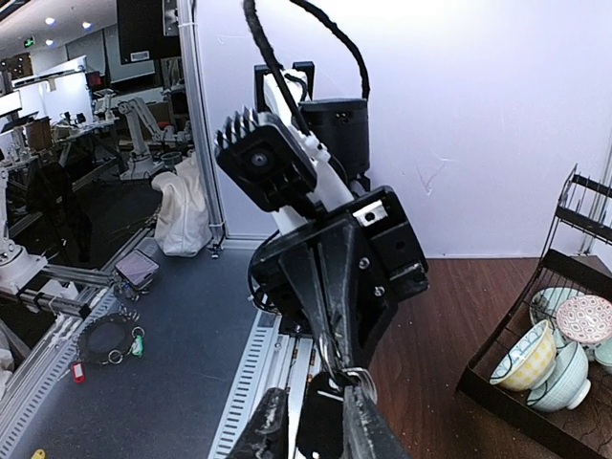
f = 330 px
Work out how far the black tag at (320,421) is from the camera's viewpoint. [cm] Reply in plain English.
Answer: About 11.5 cm.
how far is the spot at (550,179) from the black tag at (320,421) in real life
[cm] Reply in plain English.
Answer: Best guess: 80.3 cm.
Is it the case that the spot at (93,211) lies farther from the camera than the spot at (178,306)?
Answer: Yes.
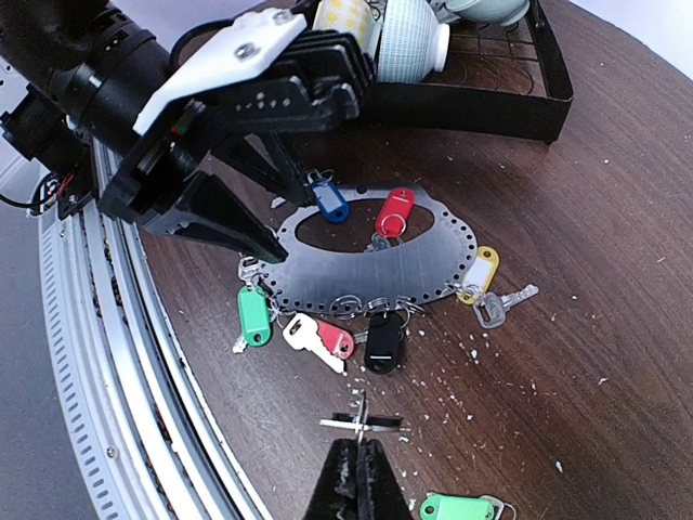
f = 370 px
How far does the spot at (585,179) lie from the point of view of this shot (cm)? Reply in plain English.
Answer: The depth is 28.3 cm.
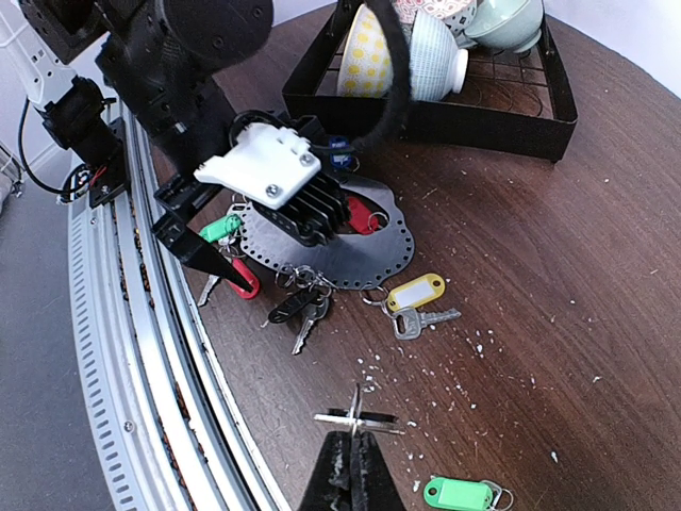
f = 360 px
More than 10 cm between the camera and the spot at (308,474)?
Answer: Yes.
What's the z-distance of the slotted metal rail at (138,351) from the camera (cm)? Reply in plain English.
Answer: Roughly 30.1 cm.
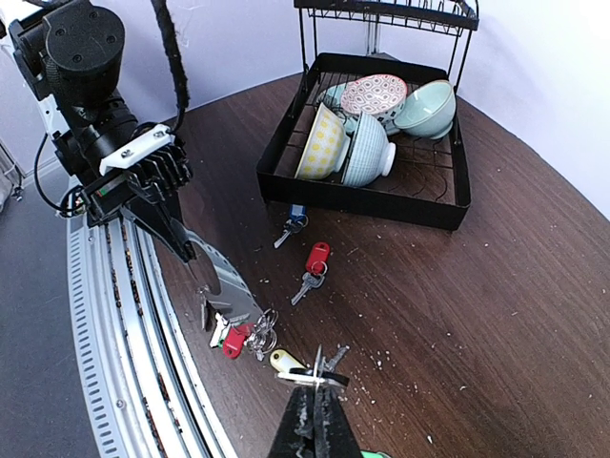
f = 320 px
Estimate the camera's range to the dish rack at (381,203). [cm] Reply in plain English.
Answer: The camera is 40.1 cm from the dish rack at (381,203).
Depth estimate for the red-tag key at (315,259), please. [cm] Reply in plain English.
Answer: Roughly 41.2 cm.
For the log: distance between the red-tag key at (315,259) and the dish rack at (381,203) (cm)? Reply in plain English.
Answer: Roughly 10.9 cm.
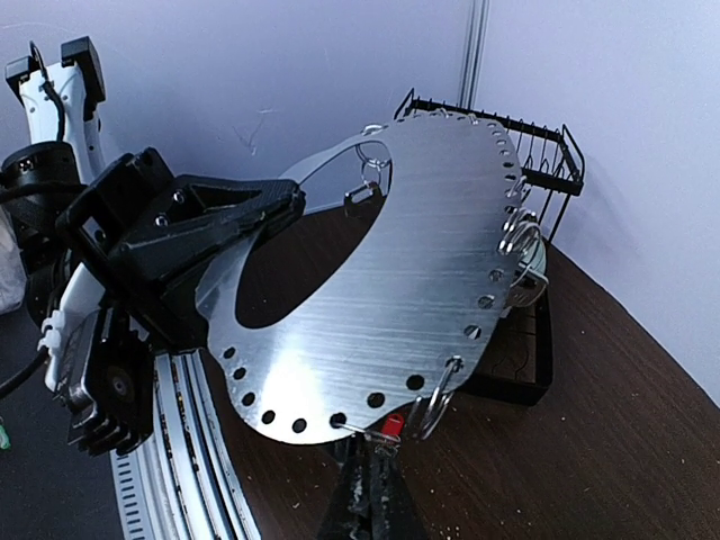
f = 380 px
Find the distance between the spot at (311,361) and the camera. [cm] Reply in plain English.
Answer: I'd say 9.5 cm.
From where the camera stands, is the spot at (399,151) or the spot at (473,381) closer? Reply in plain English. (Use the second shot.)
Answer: It's the spot at (473,381).
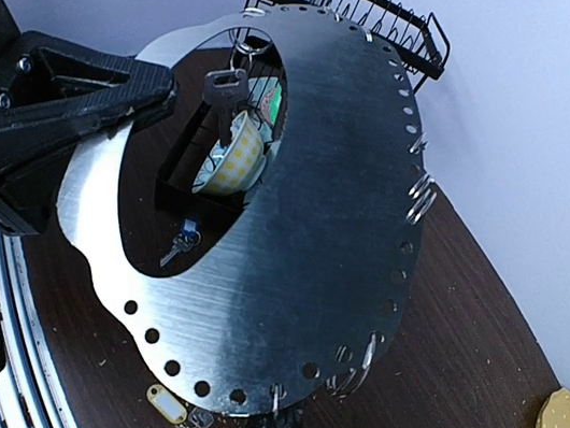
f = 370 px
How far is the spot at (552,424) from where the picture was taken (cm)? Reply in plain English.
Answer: 44.3 cm.
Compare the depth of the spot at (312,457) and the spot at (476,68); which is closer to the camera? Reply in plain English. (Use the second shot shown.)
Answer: Pretty sure it's the spot at (312,457).
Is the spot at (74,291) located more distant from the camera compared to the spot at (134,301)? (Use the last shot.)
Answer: Yes.
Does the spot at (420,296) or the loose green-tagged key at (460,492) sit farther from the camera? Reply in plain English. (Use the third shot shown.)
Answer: I'd go with the spot at (420,296).
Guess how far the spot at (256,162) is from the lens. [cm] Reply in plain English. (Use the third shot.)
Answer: I'd say 19.3 cm.
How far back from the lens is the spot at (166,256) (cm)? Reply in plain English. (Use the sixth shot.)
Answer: Its depth is about 41.5 cm.
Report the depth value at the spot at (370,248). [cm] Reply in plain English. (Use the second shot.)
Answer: The camera is 28.6 cm from the spot at (370,248).
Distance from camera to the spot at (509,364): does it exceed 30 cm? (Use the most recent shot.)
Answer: Yes.
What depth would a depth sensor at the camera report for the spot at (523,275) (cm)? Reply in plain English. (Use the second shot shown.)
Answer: 25.8 cm or so.
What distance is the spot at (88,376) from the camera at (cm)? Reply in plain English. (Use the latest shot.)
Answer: Its depth is about 30.9 cm.
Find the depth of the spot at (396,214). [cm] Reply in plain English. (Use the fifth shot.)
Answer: Its depth is about 12.9 cm.
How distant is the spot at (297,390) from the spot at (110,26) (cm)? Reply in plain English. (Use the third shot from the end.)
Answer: Roughly 24.2 cm.
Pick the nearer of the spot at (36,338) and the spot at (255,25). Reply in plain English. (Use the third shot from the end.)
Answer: The spot at (36,338) is closer to the camera.
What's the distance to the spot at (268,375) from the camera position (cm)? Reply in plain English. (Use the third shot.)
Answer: Approximately 27.1 cm.
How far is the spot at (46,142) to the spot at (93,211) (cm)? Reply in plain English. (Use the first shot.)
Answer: That's roughly 88.7 cm.
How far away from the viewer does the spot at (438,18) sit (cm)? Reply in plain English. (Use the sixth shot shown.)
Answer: I'd estimate 58.8 cm.
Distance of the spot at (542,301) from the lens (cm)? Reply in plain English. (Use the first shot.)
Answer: Approximately 50.7 cm.
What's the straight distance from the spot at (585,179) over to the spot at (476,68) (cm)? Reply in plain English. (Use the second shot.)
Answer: Best guess: 16.8 cm.
